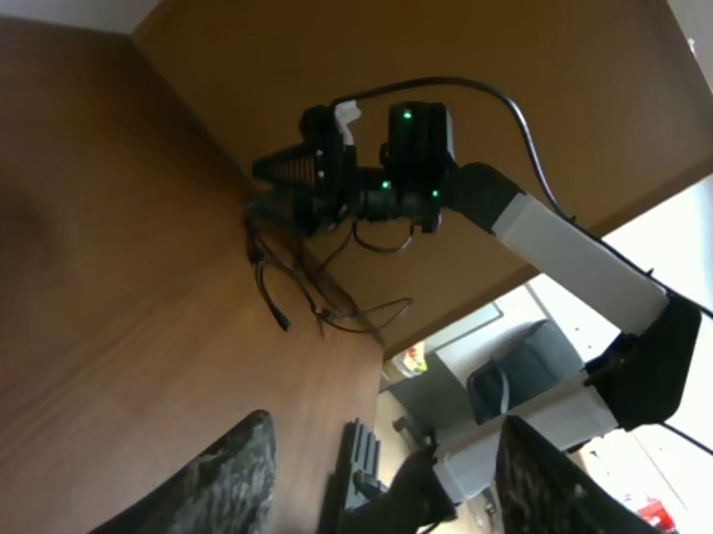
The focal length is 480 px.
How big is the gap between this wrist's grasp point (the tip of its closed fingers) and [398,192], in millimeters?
429

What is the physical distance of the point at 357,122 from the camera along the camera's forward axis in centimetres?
92.7

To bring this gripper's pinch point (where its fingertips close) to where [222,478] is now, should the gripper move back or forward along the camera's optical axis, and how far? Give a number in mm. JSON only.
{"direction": "back", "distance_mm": 27}

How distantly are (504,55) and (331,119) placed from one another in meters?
0.488

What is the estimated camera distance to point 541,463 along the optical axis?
0.231 ft

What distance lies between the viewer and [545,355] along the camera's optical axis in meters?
2.710

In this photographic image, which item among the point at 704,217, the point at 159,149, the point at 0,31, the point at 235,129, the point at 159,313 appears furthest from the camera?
the point at 704,217

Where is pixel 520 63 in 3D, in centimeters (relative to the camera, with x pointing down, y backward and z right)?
(-36.3, -83.2, 29.2)

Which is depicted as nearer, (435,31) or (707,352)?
(435,31)

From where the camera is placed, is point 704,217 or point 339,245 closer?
point 339,245

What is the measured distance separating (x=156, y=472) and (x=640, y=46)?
3.073 feet

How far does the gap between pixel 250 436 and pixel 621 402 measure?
472 millimetres

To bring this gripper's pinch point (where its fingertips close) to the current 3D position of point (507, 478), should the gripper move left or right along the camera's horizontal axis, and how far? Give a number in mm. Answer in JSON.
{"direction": "right", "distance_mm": 21}

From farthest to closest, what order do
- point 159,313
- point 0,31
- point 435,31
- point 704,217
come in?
point 704,217
point 435,31
point 0,31
point 159,313

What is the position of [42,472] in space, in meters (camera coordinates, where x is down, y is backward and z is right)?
(0.155, -0.380, -0.236)

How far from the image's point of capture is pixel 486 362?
2773 mm

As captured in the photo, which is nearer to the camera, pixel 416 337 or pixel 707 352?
pixel 416 337

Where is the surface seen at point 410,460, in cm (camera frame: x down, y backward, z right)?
(22.5, -55.6, 6.4)

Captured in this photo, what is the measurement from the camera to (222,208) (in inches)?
33.07

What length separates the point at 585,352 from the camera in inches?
109.87

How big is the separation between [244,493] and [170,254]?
628 mm

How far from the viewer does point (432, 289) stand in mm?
1038

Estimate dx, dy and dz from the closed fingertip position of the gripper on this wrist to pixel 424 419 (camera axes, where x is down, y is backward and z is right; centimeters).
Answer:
(92.1, -290.2, 42.0)

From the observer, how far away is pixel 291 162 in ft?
1.474

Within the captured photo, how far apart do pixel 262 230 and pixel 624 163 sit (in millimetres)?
689

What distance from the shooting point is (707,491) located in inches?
117.00

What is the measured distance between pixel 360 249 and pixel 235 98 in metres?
0.388
